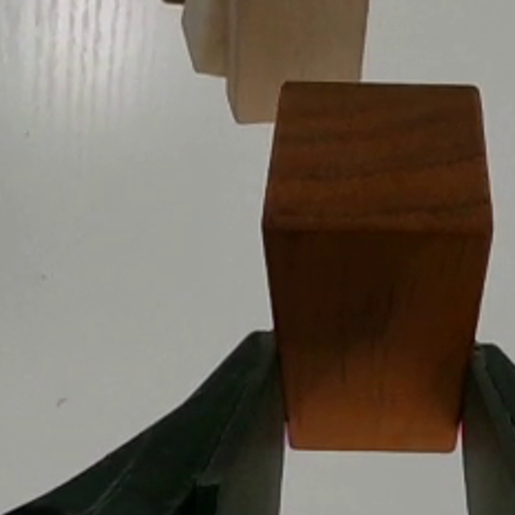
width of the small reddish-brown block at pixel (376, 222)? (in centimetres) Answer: roughly 2.8 cm
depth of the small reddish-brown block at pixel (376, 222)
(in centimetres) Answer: roughly 10.9 cm
